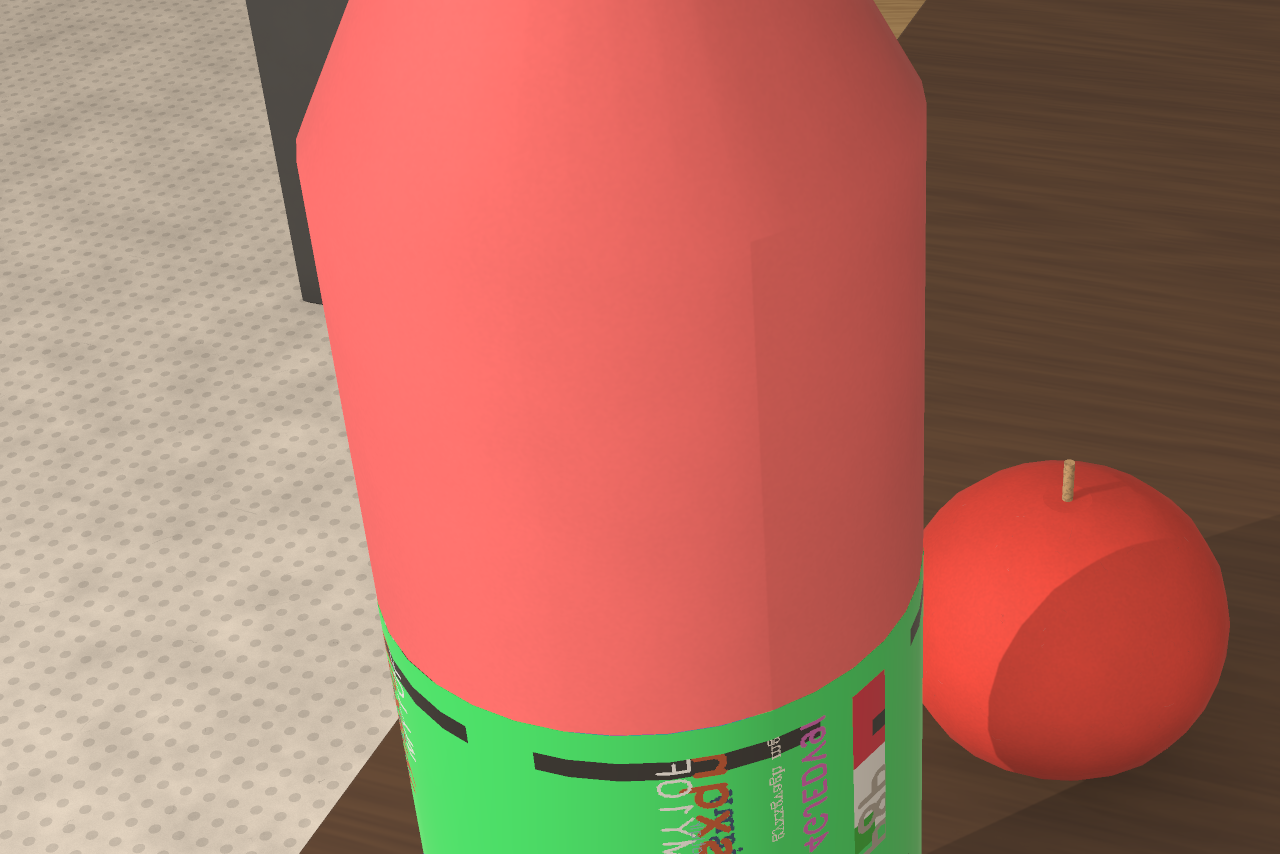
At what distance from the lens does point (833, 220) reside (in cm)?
25.8

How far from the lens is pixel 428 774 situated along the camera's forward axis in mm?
324

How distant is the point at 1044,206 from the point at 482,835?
470 millimetres

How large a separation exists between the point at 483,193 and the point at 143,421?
65.62 inches

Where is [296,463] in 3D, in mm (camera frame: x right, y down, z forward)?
(-301, 32, 1786)

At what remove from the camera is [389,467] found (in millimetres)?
286

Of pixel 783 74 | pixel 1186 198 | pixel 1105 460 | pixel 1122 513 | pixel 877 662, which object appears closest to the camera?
pixel 783 74

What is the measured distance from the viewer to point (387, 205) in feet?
0.85

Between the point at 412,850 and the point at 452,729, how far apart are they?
0.19 metres

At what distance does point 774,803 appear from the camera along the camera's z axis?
305 millimetres

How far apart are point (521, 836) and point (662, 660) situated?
0.149 ft

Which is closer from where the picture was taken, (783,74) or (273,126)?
(783,74)

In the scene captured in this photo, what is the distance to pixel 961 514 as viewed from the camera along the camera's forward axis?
1.569 feet

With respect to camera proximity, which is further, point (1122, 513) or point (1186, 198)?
point (1186, 198)

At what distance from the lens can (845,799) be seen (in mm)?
315

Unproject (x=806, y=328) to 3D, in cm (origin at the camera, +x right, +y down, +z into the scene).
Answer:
(2.1, -1.3, 26.3)

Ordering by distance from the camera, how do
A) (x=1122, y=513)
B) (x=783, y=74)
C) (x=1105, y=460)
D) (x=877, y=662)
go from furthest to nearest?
(x=1105, y=460) > (x=1122, y=513) > (x=877, y=662) > (x=783, y=74)

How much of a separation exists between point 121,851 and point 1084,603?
1.09 meters

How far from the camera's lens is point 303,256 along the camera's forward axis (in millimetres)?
1982

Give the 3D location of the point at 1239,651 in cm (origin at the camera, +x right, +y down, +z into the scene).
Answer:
(15.6, 5.8, 52.9)

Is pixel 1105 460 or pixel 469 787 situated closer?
pixel 469 787

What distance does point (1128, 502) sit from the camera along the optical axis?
0.47m

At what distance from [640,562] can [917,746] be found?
83mm
